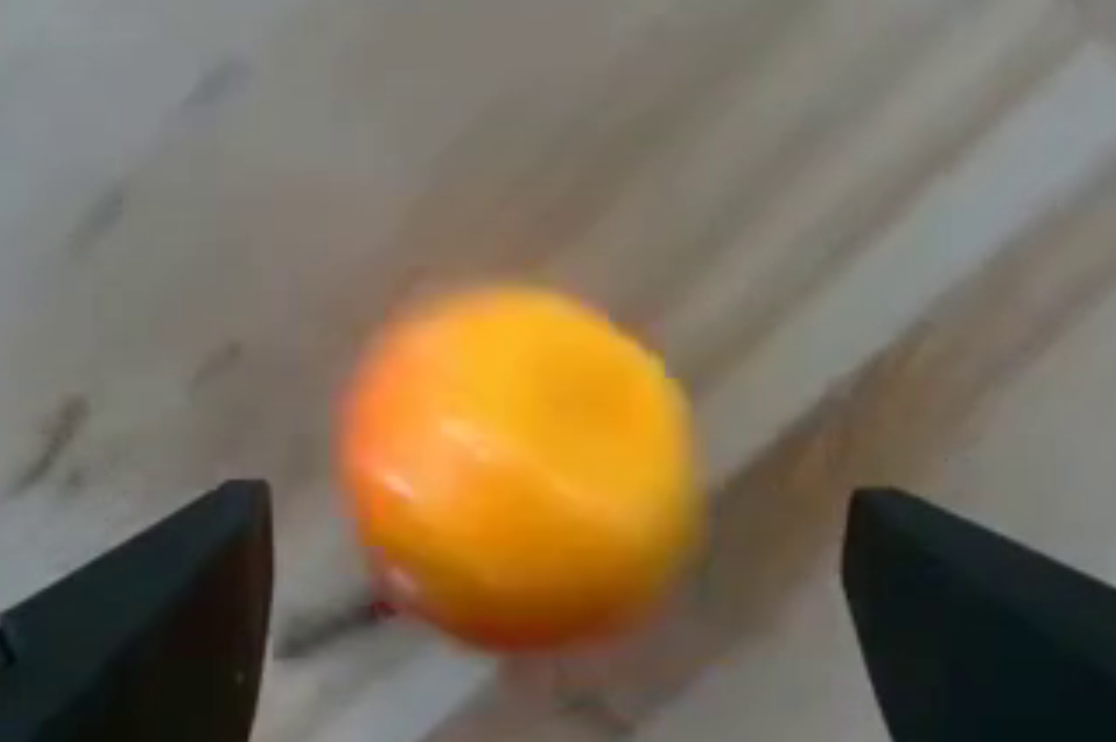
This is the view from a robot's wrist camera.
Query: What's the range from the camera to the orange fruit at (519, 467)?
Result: 93 millimeters or so.
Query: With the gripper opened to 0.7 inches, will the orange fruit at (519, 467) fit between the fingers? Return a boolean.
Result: False
